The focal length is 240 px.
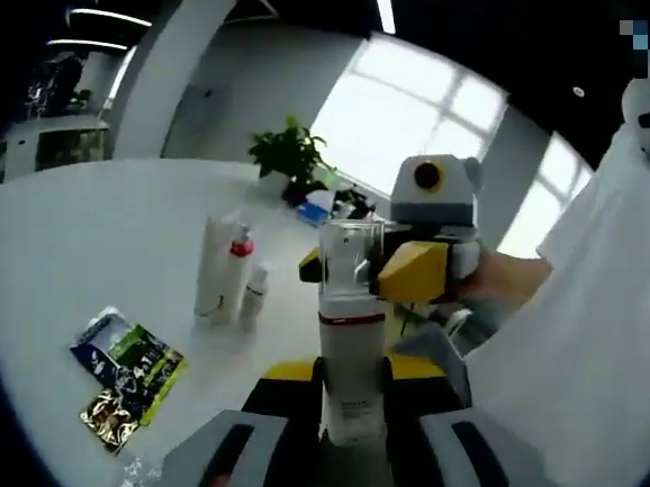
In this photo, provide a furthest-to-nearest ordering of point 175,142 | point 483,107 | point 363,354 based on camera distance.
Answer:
1. point 175,142
2. point 483,107
3. point 363,354

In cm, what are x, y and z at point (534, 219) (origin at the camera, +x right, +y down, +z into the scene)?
(220.5, -29.3, 178.8)

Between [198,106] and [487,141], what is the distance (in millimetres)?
3461

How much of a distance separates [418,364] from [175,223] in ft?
2.034

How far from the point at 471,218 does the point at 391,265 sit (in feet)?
0.430

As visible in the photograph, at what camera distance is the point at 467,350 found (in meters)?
1.192

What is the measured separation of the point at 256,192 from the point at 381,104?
68.73 inches

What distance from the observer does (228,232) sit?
0.895 ft

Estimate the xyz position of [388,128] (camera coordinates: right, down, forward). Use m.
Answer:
(0.598, -1.133, 2.084)

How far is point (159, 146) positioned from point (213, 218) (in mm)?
3027

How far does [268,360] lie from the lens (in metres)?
0.313

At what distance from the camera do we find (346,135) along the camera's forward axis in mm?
2207

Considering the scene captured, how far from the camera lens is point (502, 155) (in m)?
1.775

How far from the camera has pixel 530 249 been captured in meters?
1.867

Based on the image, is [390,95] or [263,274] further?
[390,95]

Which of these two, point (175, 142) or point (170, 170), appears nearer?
point (170, 170)

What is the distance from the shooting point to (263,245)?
24.65 inches

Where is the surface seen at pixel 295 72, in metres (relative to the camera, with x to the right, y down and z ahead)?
(-0.374, -1.901, 2.138)

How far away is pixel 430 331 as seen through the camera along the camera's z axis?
0.977 feet

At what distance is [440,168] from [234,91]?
3064 millimetres

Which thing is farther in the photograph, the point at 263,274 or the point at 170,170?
the point at 170,170

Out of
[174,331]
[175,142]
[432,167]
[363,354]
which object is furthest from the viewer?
[175,142]

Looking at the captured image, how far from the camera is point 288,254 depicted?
642 millimetres
